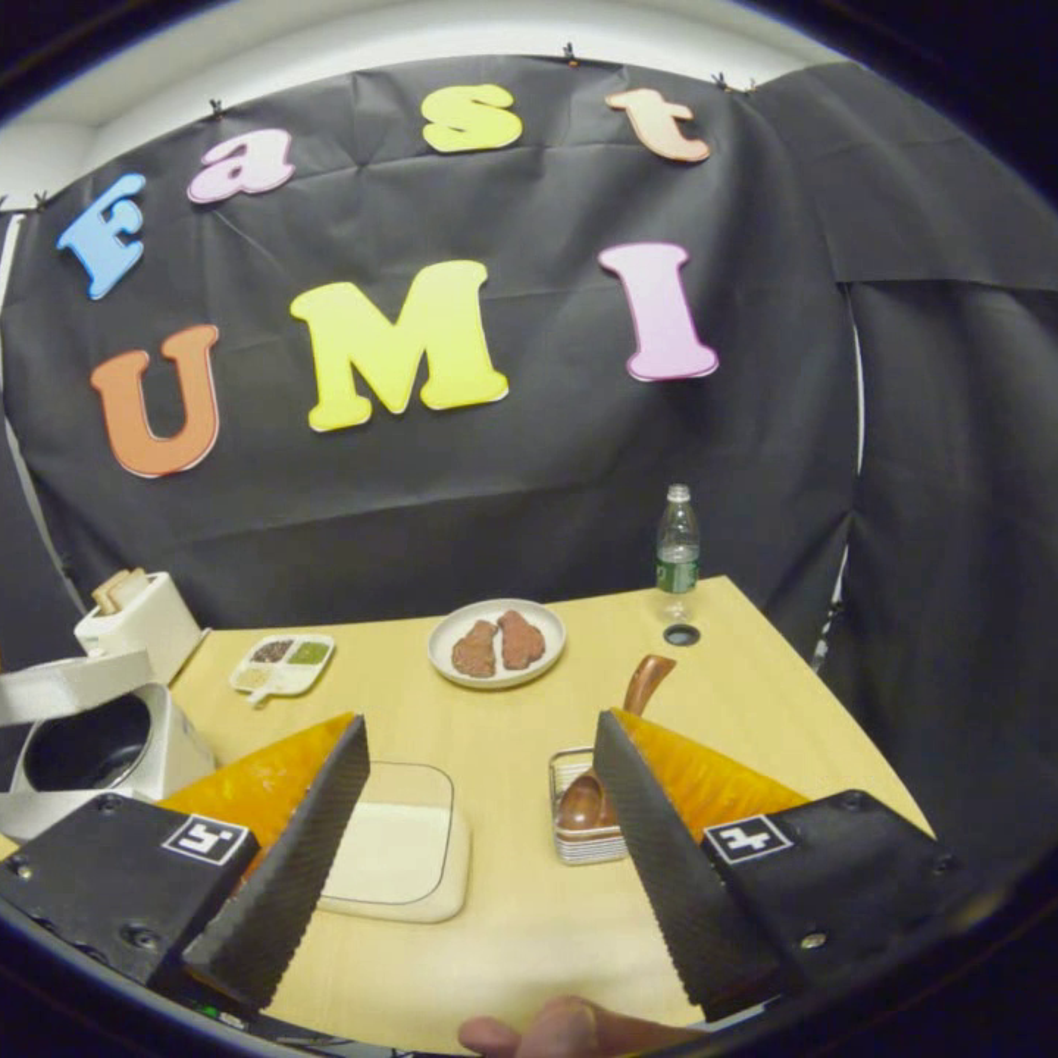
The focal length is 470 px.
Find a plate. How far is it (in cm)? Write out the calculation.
Position in the image: (484, 612)
Edge pixels: (428, 643), (563, 643)
Span in pixels = 563 - 428 = 135 px
Real span ~ 20.2 cm
Depth = focal length * real span / span in pixels = 470 * 20.2 / 135 = 70.3 cm
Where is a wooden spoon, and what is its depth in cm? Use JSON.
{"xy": [582, 813], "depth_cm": 30.5}
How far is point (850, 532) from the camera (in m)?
0.844
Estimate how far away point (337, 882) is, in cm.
30.2
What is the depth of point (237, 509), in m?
0.832
